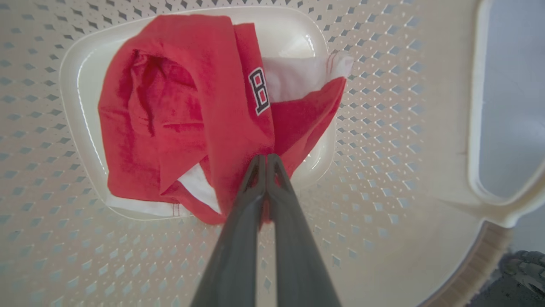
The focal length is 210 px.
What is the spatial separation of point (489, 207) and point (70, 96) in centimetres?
30.9

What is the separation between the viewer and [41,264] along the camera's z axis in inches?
5.39

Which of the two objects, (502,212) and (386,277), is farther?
(386,277)

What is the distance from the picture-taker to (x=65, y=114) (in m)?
0.170

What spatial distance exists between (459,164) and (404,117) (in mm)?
50

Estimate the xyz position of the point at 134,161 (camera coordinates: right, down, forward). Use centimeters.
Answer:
(-11.3, 1.2, 17.3)

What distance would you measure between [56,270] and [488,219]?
28.0 cm

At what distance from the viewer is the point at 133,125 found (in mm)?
168

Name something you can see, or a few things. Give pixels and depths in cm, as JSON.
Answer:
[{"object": "basket", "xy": [383, 179], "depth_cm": 18.3}]

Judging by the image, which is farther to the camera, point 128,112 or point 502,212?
point 128,112

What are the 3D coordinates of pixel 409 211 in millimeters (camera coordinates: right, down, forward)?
(103, 47, 153)

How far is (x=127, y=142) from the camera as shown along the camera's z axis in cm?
17.0

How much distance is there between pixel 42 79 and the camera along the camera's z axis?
149mm

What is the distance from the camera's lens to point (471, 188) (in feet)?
0.385

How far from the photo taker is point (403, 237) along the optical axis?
0.484ft

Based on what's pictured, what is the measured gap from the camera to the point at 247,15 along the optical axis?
0.186 metres

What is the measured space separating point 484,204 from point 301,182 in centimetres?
15.4
